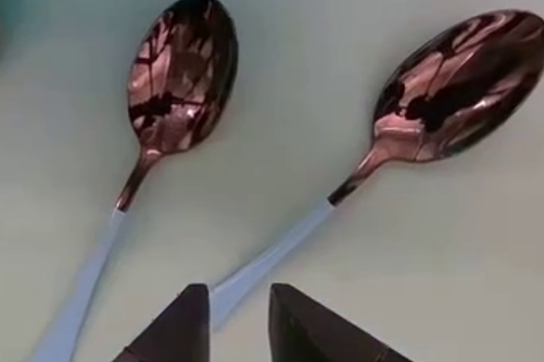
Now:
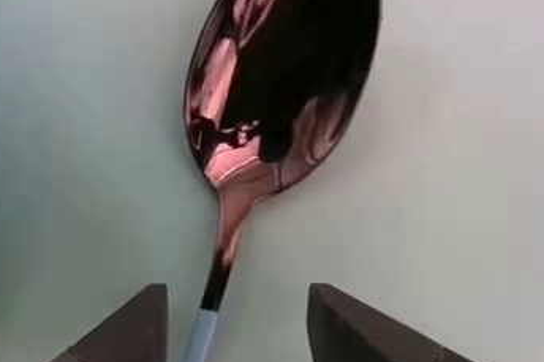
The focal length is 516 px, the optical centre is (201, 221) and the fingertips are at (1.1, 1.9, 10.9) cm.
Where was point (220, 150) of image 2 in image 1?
[391, 115]
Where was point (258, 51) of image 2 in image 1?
[450, 72]
